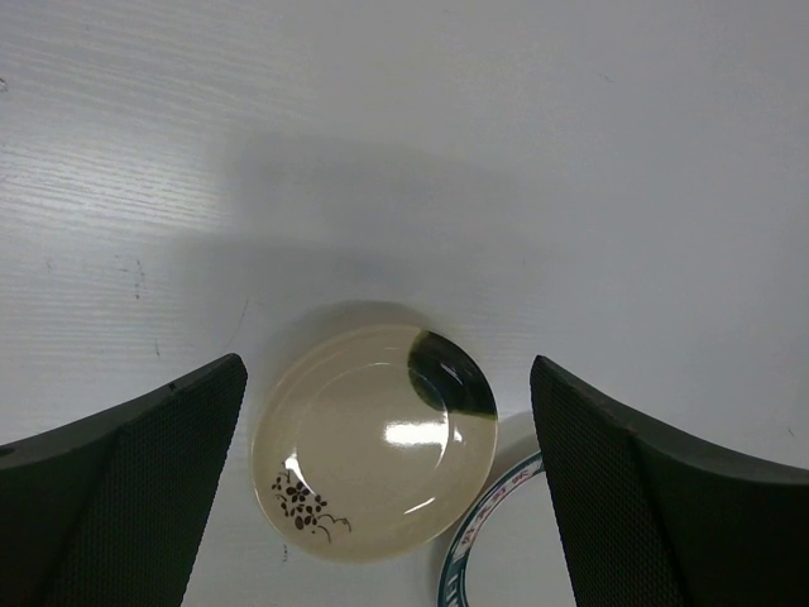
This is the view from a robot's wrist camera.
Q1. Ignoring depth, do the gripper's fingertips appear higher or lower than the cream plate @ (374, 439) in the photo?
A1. Higher

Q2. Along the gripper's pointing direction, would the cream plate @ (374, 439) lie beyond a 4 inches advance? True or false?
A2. False

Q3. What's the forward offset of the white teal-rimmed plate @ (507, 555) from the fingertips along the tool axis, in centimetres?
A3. 0.6 centimetres

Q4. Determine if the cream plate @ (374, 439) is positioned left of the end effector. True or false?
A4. True

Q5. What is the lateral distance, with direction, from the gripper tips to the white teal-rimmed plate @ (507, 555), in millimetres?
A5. Right by 80 millimetres

